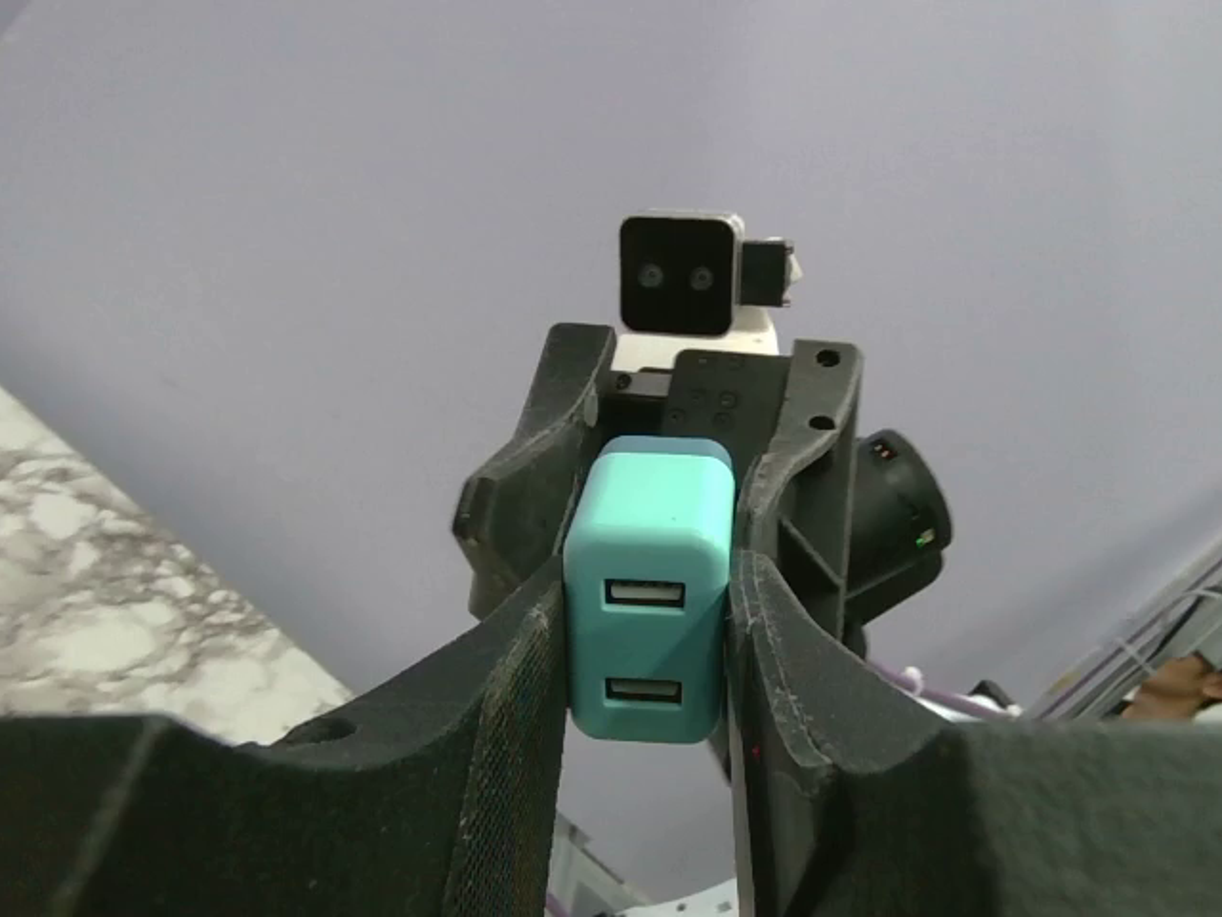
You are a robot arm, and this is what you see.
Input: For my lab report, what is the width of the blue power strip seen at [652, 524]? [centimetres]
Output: 2.4 centimetres
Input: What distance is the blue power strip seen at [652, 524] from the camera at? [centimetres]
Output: 12.7 centimetres
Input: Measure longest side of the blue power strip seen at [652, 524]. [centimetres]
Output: 5.4 centimetres
